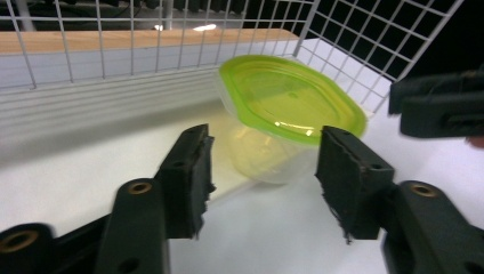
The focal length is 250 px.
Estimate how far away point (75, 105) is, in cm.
19.2
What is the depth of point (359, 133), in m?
0.159
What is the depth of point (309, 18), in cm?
35.7
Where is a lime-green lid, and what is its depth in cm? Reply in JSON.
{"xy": [273, 82], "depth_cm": 17.9}
